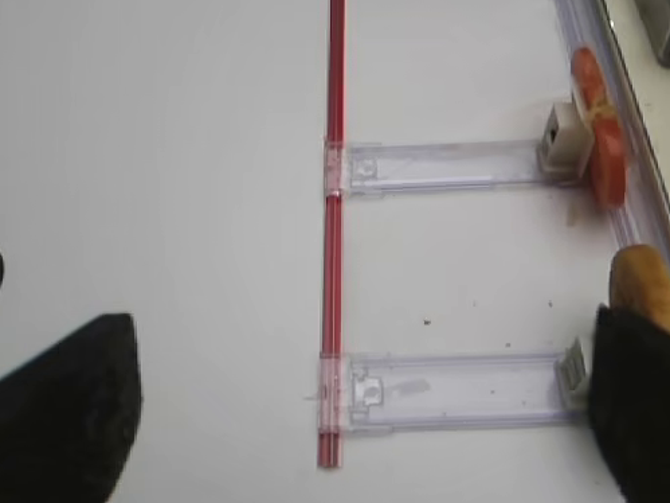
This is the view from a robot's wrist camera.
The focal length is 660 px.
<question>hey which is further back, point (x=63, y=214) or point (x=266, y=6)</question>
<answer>point (x=266, y=6)</answer>
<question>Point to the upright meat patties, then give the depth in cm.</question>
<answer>not found</answer>
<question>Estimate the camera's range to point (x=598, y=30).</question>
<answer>44.4 cm</answer>
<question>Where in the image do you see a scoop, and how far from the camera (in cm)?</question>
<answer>no scoop visible</answer>
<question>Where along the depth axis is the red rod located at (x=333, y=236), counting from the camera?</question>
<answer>38.3 cm</answer>
